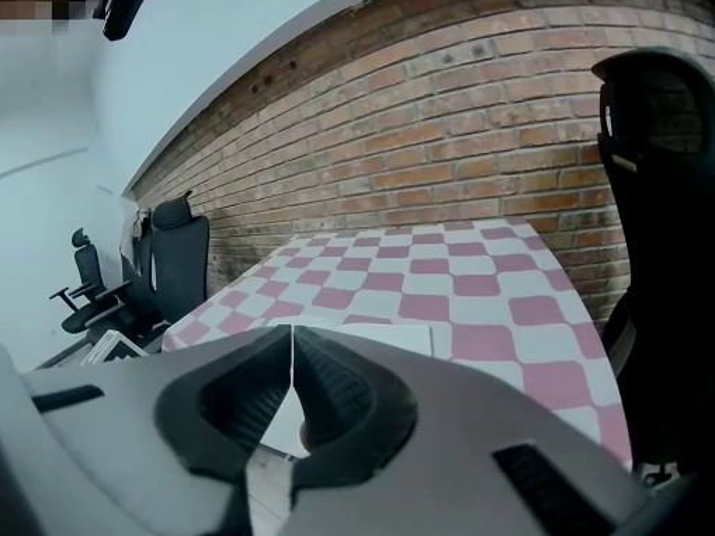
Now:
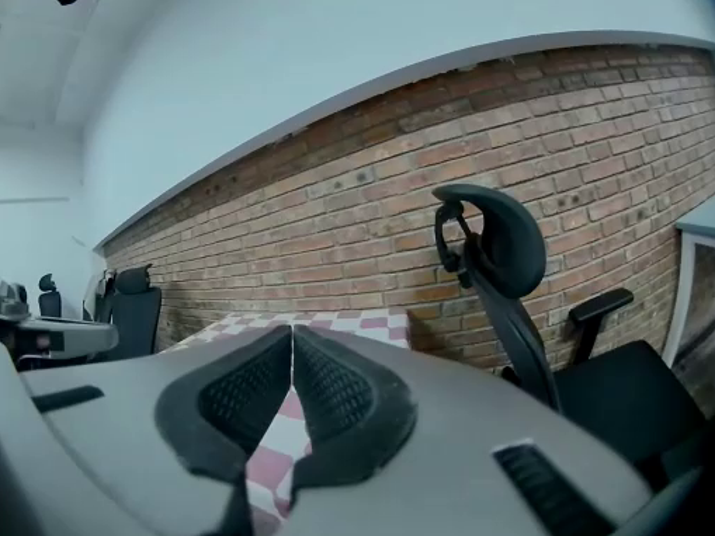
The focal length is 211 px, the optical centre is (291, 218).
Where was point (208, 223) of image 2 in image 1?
[259, 129]
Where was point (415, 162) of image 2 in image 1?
[537, 42]
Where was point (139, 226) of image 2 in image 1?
[169, 155]
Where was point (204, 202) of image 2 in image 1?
[251, 103]
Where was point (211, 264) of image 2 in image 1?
[265, 180]
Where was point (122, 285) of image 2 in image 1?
[160, 221]
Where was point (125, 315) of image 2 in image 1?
[168, 253]
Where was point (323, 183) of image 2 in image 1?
[428, 56]
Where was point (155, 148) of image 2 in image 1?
[179, 48]
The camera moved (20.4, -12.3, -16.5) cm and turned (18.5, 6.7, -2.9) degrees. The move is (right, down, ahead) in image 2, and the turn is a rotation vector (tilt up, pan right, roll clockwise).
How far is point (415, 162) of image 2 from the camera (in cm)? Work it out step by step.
Match in image 1: (537, 42)
Lens distortion: too large to triangulate
Depth by eye ~ 58.3 cm
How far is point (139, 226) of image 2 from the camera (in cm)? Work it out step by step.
Match in image 1: (169, 155)
Lens distortion: too large to triangulate
Depth by eye ~ 148.2 cm
